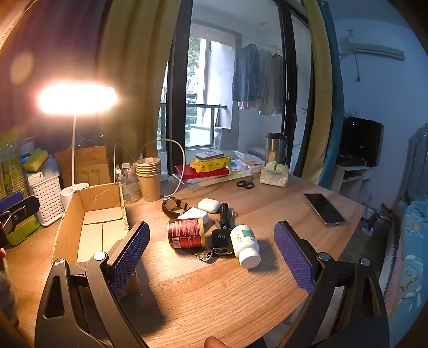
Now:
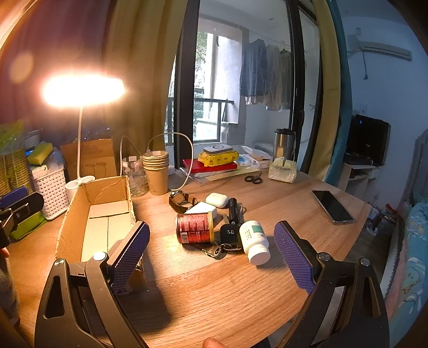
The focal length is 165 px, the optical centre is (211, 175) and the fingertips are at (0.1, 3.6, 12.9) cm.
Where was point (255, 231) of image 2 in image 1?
[246, 236]
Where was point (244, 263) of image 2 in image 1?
[235, 266]
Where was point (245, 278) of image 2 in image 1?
[237, 281]
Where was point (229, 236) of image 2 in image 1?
[221, 240]
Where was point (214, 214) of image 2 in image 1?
[205, 219]
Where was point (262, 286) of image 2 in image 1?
[253, 288]
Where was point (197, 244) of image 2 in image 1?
[188, 248]
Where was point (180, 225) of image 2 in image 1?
[172, 231]
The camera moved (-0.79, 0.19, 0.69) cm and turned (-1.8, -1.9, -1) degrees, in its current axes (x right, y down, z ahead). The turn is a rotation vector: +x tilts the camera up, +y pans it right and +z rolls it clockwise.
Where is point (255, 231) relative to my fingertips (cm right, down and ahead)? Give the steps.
In image 1: (246, 236)
Lens distortion: small
Without the rotation = (246, 236) rotated by (1.8, 1.9, 1) degrees = (250, 231)
Disparity in x = 250 - 255 = -5 px, too small to triangulate
Estimated depth ≈ 25.2 cm
Right of the camera ≈ 7.2 cm
Down from the camera ≈ 9.3 cm
From the fingertips = (right, down, depth) - fingertips = (7.2, 9.3, 25.2) - (0.1, 3.6, 12.9) = (7.1, 5.7, 12.3) cm
Between the fingers? no
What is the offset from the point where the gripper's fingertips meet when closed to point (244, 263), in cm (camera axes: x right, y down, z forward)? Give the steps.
In image 1: (235, 266)
Lens distortion: too large to triangulate
Estimated depth ≈ 23.9 cm
Right of the camera ≈ 5.4 cm
Down from the camera ≈ 14.4 cm
From the fingertips = (right, down, depth) - fingertips = (5.4, 14.4, 23.9) - (0.1, 3.6, 12.9) = (5.3, 10.8, 11.0) cm
Between the fingers? no
